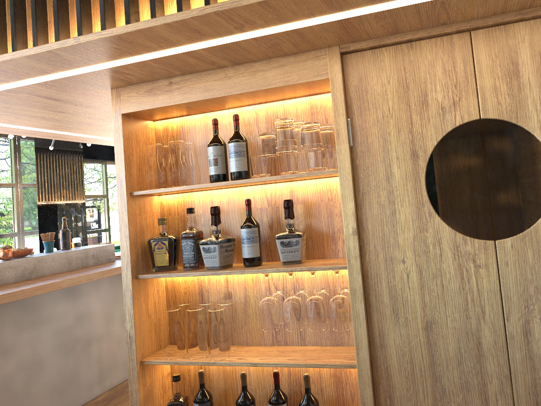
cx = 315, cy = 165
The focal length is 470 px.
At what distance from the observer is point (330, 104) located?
2114 mm

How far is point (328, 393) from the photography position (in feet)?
6.77

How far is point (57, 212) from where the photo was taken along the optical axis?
806cm

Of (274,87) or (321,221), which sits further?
(321,221)

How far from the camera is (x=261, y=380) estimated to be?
2.16 m

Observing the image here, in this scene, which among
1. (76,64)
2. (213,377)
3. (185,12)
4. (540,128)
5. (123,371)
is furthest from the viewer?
(123,371)

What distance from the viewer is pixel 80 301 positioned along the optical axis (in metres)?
3.74

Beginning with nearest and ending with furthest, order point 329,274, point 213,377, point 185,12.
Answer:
point 185,12
point 329,274
point 213,377

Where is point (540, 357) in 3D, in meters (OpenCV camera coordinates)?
(0.78, 0.66, 1.62)

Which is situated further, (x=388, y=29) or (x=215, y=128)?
(x=215, y=128)

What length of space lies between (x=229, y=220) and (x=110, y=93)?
84 cm

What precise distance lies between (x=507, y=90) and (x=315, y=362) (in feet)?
4.19

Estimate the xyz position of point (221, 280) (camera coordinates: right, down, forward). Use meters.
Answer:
(-0.45, 0.55, 2.24)

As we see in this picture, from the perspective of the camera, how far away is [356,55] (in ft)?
6.13

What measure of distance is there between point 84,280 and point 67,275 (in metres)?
0.18

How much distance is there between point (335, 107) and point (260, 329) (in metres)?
1.09

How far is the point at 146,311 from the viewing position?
2185mm

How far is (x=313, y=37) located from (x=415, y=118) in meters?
0.49

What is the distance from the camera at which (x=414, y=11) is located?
5.20ft

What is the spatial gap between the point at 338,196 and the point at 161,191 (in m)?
0.80

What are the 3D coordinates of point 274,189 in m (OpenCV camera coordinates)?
(-0.19, 0.11, 2.18)

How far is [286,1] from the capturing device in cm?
141

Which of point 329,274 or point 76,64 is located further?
point 329,274
